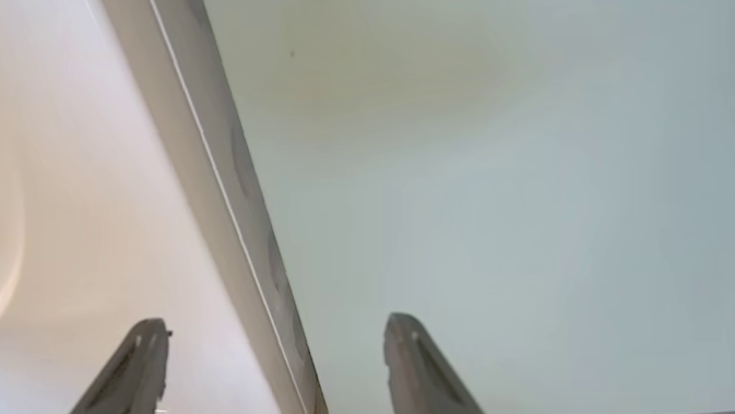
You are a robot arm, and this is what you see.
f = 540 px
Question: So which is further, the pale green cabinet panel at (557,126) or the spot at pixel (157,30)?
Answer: the pale green cabinet panel at (557,126)

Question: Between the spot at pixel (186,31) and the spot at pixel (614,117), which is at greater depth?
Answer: the spot at pixel (614,117)

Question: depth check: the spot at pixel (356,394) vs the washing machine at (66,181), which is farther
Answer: the spot at pixel (356,394)

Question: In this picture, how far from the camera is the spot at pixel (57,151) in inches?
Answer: around 9.7 in

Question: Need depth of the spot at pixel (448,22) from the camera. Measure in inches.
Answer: around 9.2 in

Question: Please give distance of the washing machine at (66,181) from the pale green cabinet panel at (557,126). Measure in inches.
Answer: around 9.6 in

